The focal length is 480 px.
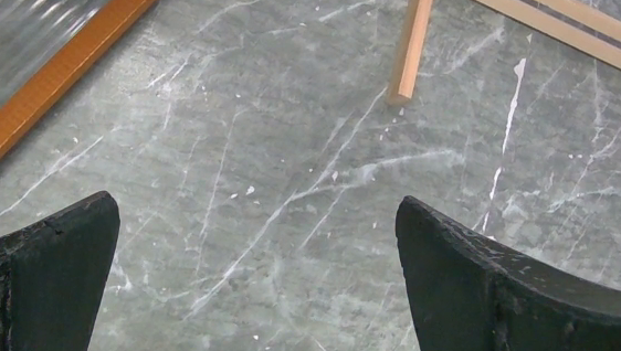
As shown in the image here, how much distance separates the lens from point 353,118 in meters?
0.383

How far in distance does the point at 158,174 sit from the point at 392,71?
20.7 centimetres

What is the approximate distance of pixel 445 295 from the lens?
0.110 meters

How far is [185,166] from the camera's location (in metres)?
0.334

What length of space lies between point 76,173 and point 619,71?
50.8 cm

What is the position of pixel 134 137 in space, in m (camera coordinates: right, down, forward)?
(-0.124, -0.027, 0.325)

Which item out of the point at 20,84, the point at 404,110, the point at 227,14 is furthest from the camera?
the point at 404,110

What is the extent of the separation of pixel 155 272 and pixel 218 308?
0.049 m

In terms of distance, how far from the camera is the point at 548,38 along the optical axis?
466 millimetres

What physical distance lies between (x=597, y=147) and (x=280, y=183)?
0.311 metres

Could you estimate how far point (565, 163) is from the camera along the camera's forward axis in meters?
0.446

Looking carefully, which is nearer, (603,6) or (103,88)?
(103,88)

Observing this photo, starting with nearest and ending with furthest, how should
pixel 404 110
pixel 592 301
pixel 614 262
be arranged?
pixel 592 301 → pixel 404 110 → pixel 614 262

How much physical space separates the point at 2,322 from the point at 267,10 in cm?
33.2

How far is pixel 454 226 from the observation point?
0.118m

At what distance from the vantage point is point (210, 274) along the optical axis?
0.328 m

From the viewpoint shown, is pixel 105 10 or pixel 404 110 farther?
pixel 404 110

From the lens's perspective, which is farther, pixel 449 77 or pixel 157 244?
pixel 449 77

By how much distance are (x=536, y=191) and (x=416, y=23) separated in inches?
7.11

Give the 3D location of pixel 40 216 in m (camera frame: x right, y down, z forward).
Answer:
(-0.175, 0.027, 0.298)

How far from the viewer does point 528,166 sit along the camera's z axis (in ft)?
1.418

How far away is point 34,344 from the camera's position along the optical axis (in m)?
0.096

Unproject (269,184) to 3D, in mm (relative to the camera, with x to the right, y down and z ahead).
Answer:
(-31, 7, 352)
